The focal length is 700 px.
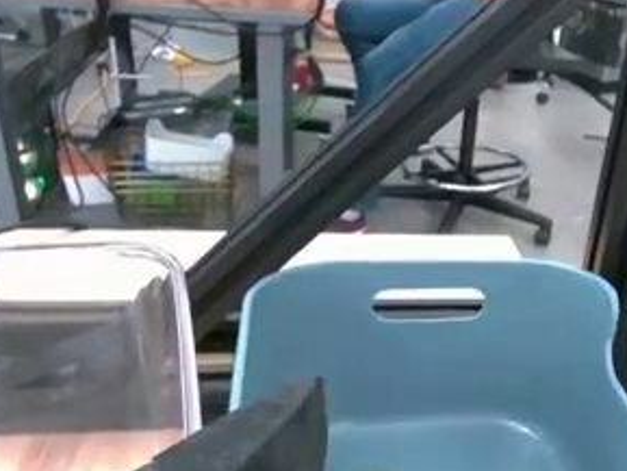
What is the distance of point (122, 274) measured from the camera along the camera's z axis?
0.246 metres

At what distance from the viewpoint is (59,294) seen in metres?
0.252

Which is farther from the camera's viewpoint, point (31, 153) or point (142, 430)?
point (31, 153)

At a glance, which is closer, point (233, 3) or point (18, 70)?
point (233, 3)

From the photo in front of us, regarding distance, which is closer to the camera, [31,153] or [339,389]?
[339,389]

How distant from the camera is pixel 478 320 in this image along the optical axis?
0.288m

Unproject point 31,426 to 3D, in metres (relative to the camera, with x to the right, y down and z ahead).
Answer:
(-0.112, 0.078, 0.303)

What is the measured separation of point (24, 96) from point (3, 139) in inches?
5.40

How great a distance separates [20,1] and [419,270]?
4.673 ft

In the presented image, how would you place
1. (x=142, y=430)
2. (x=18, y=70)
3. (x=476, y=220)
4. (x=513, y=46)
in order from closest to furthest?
1. (x=513, y=46)
2. (x=142, y=430)
3. (x=18, y=70)
4. (x=476, y=220)

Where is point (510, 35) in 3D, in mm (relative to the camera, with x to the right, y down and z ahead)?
(69, -70, 242)

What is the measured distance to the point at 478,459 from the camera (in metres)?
0.282

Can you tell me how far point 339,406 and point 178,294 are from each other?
0.109 m

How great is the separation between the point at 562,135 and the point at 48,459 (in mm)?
3168

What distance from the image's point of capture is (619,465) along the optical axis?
0.787 feet

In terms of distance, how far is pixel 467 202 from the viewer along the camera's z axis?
2.246 metres

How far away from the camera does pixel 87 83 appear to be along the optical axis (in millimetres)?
2297

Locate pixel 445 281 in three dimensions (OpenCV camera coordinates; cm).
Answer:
(5.5, 1.9, 28.7)

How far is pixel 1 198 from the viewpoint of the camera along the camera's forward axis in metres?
1.673

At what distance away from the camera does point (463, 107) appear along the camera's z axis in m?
0.255

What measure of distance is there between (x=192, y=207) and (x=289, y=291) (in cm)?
145.1

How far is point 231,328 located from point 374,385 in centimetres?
6.4

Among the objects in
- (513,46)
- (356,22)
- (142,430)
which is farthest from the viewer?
(356,22)
